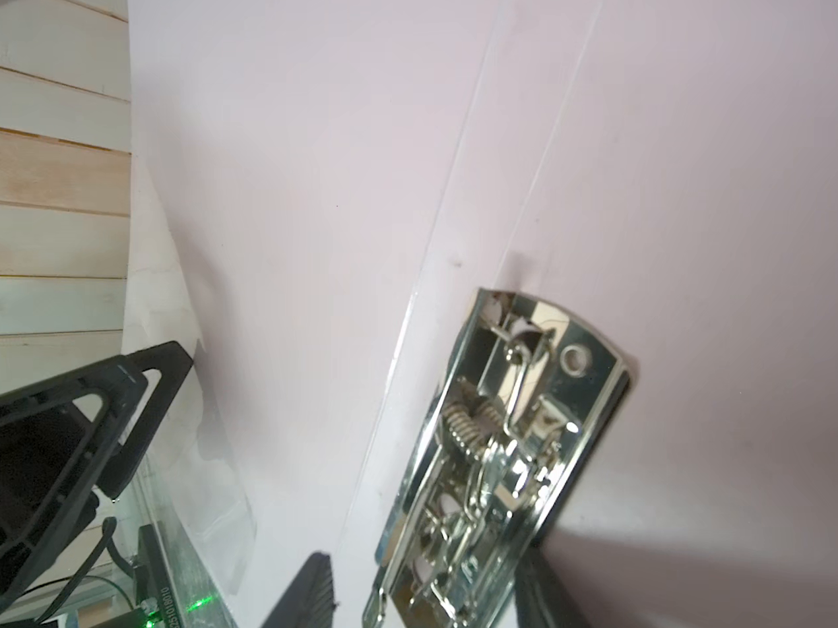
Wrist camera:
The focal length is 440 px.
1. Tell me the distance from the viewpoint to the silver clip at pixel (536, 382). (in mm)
89
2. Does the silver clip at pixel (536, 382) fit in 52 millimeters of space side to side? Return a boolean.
True
